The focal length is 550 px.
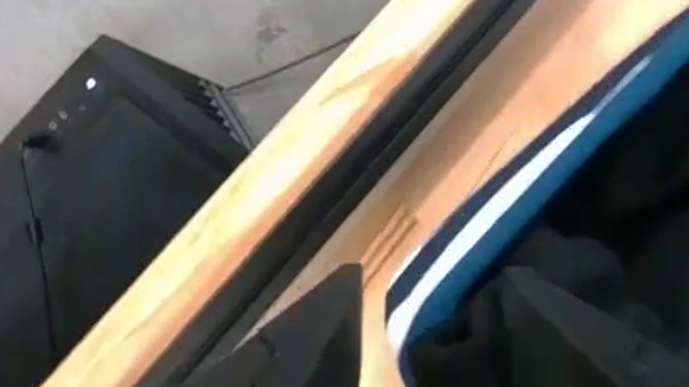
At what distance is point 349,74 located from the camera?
236mm

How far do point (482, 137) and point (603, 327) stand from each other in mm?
173

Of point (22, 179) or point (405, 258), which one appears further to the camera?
point (22, 179)

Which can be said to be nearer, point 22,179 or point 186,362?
point 186,362

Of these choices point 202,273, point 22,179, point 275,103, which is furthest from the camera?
point 275,103

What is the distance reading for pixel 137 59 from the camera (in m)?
0.566

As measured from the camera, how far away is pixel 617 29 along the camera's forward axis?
248mm

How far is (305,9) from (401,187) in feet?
3.071

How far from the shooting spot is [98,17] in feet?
3.477

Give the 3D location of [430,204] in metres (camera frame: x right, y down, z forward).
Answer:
(0.038, 0.005, 0.238)

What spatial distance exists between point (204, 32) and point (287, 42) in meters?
0.157

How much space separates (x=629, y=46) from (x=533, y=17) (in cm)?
5.1

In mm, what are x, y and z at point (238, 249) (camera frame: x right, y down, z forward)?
(-41, 22, 215)

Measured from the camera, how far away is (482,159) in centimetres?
24.0

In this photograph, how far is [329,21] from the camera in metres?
1.096

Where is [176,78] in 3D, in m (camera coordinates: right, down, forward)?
(-0.174, -0.120, 0.586)

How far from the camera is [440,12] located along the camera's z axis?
0.234 meters

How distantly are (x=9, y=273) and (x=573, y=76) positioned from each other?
1.757 ft

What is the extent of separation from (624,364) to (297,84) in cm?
105.5

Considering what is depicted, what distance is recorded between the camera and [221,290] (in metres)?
0.216

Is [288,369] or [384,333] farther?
[384,333]

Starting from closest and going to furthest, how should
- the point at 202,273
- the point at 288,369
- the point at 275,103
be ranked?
the point at 288,369 → the point at 202,273 → the point at 275,103

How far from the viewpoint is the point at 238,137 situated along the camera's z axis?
583 mm
